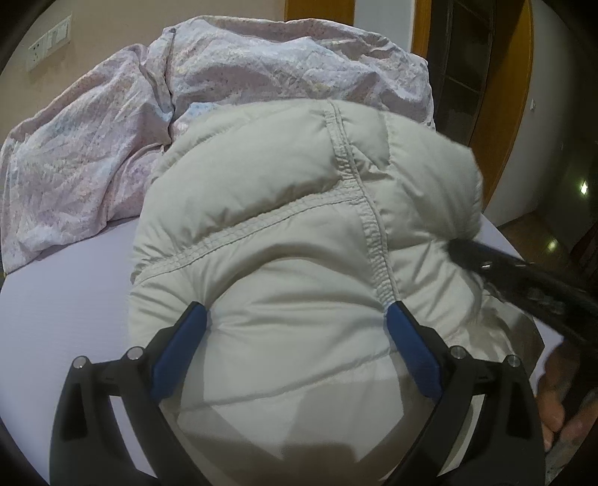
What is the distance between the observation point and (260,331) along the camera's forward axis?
10.4cm

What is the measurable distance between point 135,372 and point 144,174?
0.367 metres

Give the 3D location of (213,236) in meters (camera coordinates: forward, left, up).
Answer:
(0.120, 0.046, 0.005)

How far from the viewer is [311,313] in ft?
0.348

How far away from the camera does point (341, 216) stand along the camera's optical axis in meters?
0.112

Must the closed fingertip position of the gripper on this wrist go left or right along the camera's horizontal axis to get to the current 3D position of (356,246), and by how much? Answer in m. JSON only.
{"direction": "right", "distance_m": 0.030}

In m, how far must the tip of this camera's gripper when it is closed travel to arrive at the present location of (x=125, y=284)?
0.228

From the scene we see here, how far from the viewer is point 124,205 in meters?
0.312

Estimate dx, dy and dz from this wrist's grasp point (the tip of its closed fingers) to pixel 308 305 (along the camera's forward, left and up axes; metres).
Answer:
(-0.022, -0.006, 0.006)

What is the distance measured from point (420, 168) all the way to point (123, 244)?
35.8 centimetres

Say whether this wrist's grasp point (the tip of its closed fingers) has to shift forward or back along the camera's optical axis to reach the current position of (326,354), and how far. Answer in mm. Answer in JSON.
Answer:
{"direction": "back", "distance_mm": 34}

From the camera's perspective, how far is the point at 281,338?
101 mm

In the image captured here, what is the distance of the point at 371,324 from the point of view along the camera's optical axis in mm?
108

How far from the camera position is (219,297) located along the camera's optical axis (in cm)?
11.7

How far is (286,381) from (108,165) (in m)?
0.415

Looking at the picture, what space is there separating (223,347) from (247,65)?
38.4 centimetres

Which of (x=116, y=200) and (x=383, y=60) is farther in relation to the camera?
(x=383, y=60)

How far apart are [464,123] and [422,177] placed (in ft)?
4.606

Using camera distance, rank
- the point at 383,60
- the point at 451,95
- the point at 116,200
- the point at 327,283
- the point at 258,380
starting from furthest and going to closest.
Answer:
the point at 451,95
the point at 383,60
the point at 116,200
the point at 327,283
the point at 258,380

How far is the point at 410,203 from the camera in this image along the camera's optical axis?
118 mm

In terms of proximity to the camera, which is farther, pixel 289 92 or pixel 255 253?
pixel 289 92

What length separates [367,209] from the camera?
0.372 feet

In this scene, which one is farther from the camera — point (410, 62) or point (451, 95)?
point (451, 95)

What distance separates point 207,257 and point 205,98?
13.49 inches

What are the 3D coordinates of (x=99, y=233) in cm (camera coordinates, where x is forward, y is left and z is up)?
(29.8, 35.4, 2.2)

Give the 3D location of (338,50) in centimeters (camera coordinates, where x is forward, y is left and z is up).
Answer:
(31.7, -7.9, 37.2)

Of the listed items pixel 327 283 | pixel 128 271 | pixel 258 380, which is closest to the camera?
pixel 258 380
